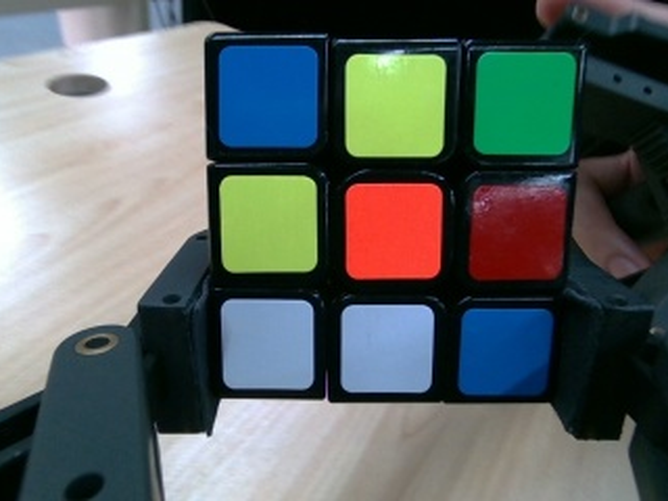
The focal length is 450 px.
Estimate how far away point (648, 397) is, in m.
0.064
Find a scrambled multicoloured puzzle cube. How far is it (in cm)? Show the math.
Pixel: (393, 142)
Edges: (209, 213), (568, 225)
Size in the image = sqrt((568 - 209)^2 + (225 - 213)^2) = 359 px
True size ≈ 5.8 cm
Depth = focal length * true size / size in the image = 450 * 5.8 / 359 = 7.3 cm
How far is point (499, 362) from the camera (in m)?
0.074
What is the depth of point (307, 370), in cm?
7.7
